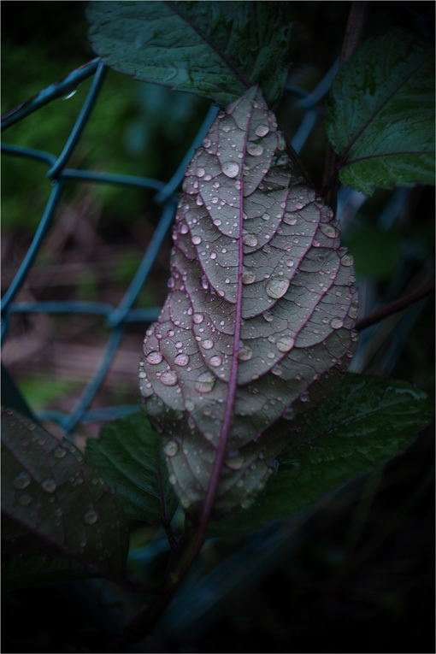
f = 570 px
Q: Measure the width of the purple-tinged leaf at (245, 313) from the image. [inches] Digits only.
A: 2.1
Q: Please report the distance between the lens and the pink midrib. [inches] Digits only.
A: 6.2
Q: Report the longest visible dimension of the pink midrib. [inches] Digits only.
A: 4.3
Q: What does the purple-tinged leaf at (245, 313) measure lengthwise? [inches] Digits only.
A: 4.7
